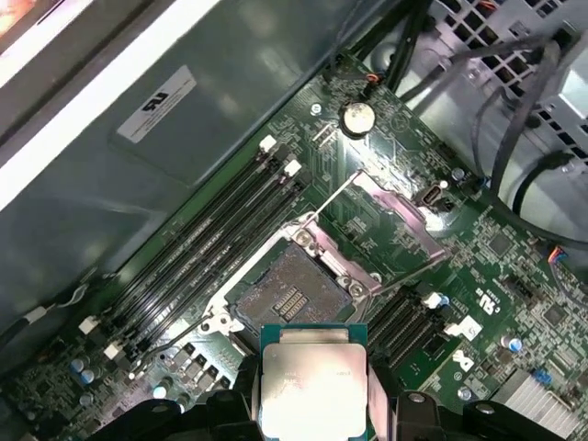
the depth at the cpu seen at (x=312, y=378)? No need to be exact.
~15 cm.
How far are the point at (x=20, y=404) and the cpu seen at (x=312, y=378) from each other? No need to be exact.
~19 cm.
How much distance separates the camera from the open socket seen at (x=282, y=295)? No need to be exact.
~23 cm.
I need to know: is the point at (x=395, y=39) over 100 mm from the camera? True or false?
True.
